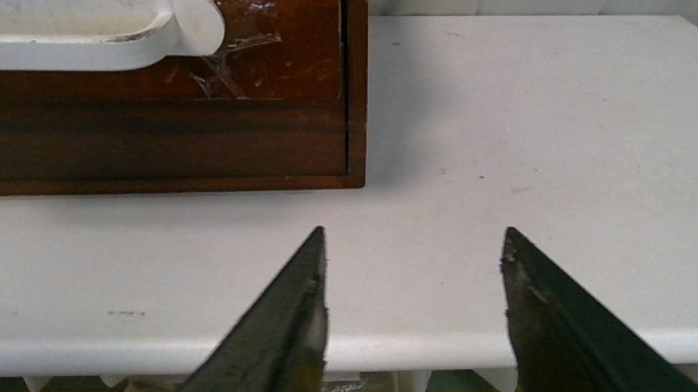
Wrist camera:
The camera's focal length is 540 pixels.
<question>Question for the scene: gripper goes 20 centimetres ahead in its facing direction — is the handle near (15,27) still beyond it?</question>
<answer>Nope</answer>
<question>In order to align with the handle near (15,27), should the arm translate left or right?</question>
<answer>I'd say left.</answer>
